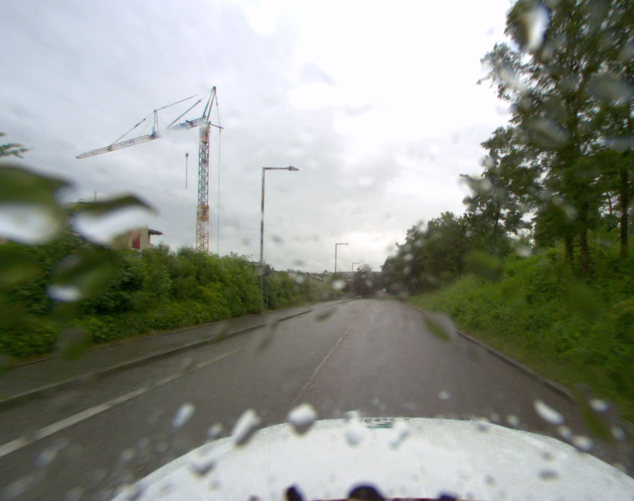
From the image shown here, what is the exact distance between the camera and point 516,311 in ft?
26.8

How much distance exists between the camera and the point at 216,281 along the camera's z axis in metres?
16.7

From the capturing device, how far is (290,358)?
751 centimetres

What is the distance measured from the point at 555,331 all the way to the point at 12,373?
978 centimetres

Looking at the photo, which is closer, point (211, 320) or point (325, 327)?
point (325, 327)

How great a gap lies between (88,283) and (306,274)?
28.8 metres

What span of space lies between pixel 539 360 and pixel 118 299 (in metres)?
10.4

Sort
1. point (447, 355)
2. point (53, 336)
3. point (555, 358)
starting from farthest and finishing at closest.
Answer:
point (53, 336)
point (447, 355)
point (555, 358)

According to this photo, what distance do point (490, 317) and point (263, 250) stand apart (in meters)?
13.5

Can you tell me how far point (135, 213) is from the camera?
34332mm

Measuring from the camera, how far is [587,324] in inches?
208

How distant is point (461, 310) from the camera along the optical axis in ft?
43.1

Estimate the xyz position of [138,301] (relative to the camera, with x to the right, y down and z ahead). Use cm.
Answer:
(-475, 144, 1052)

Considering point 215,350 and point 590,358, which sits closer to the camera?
point 590,358

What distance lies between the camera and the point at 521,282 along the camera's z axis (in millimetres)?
10804

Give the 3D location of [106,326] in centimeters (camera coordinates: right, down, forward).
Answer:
(-510, 190, 958)

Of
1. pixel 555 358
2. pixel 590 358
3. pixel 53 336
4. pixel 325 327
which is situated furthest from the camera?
pixel 325 327

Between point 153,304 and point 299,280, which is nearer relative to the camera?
point 153,304

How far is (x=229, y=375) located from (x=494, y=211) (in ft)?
57.4

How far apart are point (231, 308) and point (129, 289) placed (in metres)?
5.89

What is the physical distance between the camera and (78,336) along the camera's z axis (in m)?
8.87

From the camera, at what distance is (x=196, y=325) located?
13413 mm

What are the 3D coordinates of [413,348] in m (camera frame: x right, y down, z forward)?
(2.38, 2.36, 8.15)
